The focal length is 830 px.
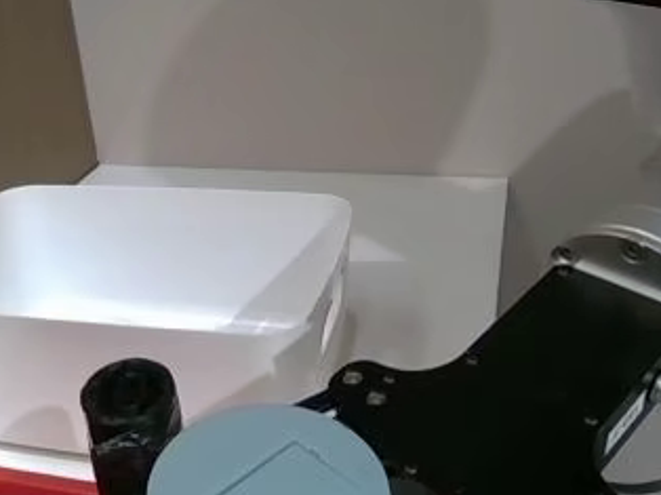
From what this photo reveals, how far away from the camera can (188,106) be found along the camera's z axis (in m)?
0.955

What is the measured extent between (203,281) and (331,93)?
32.5cm

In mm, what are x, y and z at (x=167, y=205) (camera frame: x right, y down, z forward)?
(-131, -34, 653)

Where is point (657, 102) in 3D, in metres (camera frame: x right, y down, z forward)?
(0.094, -0.042, 0.252)

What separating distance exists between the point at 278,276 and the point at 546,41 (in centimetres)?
38.6

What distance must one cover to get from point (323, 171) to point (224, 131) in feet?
0.406

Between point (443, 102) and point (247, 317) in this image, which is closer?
point (247, 317)

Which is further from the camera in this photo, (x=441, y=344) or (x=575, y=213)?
(x=575, y=213)

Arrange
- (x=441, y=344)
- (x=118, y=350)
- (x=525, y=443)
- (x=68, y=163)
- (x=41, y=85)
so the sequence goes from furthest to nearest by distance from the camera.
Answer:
(x=68, y=163) > (x=41, y=85) > (x=441, y=344) > (x=118, y=350) > (x=525, y=443)

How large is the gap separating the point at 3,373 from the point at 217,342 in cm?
15.2

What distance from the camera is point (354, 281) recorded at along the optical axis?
2.440ft

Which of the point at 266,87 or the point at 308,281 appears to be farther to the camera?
the point at 266,87

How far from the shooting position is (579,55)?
852 millimetres

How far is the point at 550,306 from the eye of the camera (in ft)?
0.837

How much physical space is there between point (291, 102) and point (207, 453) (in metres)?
0.782

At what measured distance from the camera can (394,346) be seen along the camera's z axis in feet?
2.150

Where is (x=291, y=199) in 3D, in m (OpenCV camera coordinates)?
(-0.031, -0.037, 0.643)

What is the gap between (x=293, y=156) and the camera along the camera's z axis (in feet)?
3.148

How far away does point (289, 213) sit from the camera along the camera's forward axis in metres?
0.648

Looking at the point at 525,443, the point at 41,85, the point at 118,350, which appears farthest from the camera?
the point at 41,85

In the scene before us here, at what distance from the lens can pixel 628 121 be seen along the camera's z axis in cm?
87.3

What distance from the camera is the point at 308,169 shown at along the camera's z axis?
0.963m

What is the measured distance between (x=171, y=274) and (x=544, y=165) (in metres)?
0.439
